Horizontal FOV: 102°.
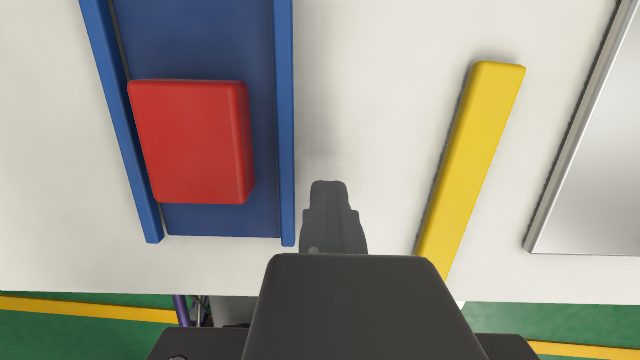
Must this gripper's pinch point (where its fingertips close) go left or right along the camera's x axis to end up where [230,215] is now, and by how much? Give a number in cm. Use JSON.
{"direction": "left", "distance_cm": 7.2}

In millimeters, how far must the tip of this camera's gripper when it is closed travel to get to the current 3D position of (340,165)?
30

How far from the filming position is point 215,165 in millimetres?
148

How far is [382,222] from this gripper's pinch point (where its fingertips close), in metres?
0.065

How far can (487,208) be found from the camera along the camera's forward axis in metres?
0.203

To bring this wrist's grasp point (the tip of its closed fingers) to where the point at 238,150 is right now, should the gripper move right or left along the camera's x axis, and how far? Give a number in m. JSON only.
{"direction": "left", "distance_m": 0.050}

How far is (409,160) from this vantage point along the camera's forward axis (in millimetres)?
188

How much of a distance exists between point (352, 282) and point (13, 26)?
245mm

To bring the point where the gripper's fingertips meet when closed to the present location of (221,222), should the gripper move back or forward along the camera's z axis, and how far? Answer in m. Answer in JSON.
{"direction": "forward", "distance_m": 0.029}

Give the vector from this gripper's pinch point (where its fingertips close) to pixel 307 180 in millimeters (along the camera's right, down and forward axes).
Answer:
(-14, -8, 26)

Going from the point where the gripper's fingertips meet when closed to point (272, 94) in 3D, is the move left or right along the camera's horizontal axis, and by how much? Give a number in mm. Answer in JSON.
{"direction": "left", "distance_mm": 34}

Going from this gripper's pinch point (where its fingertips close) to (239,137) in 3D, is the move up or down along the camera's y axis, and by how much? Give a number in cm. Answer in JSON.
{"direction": "up", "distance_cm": 3.1}

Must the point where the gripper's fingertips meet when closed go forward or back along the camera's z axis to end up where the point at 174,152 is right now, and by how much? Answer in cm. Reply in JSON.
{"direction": "back", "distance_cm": 2.4}

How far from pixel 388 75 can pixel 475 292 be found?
0.207 meters

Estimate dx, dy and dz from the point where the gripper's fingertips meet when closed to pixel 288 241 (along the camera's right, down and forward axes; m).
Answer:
(-0.028, 0.037, 0.024)

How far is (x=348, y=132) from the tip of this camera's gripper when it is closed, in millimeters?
45

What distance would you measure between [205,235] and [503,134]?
0.228 meters

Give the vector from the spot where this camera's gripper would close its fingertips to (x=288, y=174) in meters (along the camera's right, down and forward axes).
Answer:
(-0.026, -0.012, 0.003)

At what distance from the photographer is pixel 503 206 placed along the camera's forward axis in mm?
203

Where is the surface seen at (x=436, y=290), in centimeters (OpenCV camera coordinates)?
(1.8, 1.8, 4.2)
